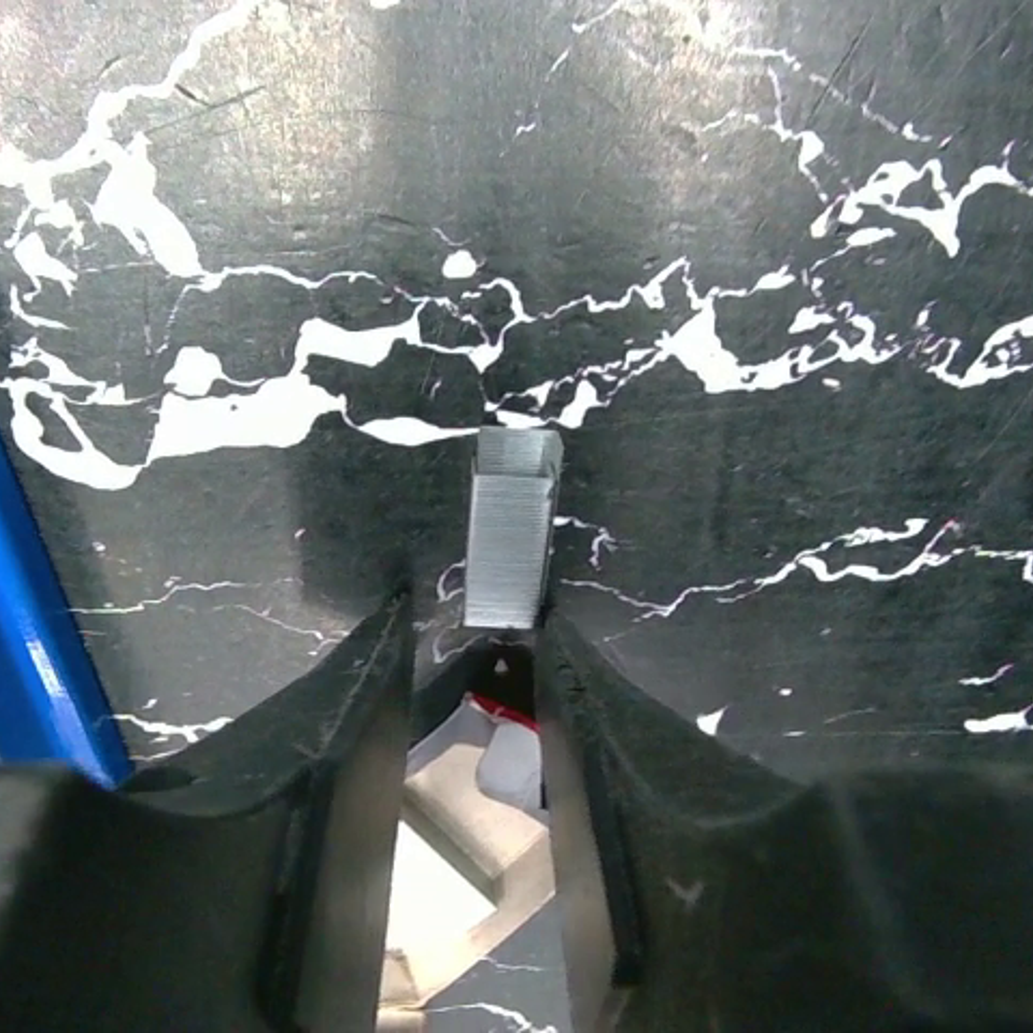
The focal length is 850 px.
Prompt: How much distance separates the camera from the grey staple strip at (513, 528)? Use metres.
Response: 0.136

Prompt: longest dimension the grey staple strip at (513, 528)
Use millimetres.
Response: 35

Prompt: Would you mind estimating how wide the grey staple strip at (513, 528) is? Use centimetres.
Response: 1.3

